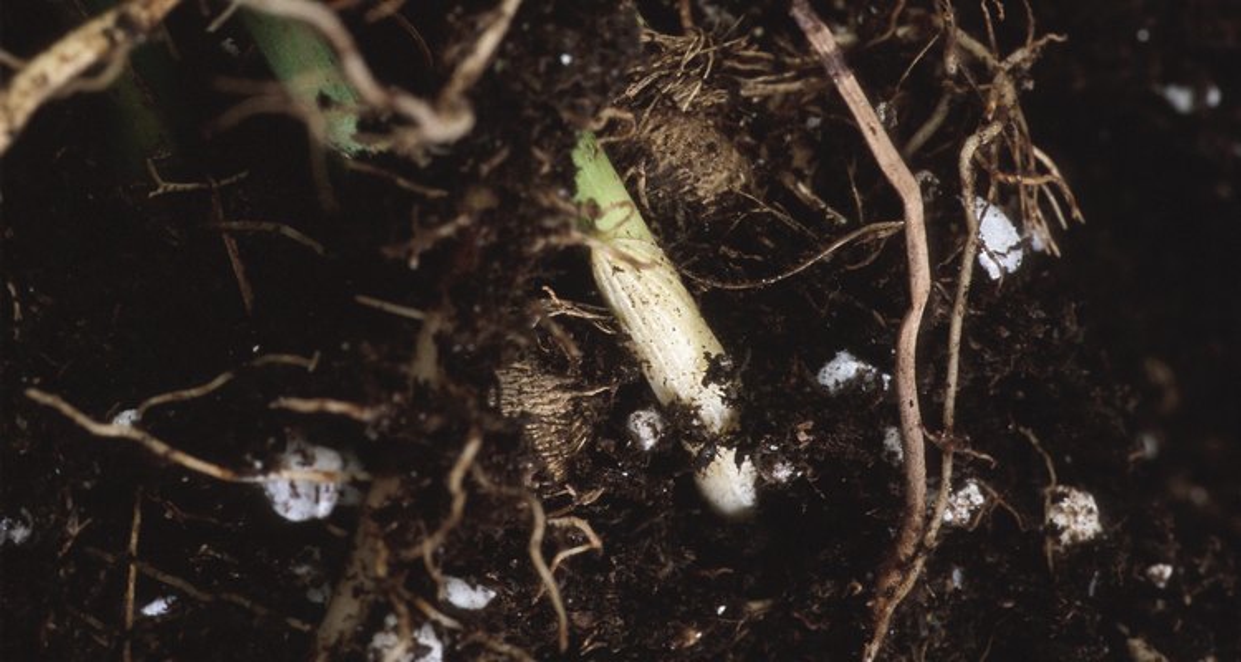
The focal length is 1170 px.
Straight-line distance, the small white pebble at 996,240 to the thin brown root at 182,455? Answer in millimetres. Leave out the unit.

56

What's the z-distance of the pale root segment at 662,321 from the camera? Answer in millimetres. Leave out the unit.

77

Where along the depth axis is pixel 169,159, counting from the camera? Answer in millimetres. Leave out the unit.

76

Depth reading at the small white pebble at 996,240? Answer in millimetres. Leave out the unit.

83

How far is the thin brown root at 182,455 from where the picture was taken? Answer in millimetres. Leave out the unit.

66

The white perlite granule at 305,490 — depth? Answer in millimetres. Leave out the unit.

69

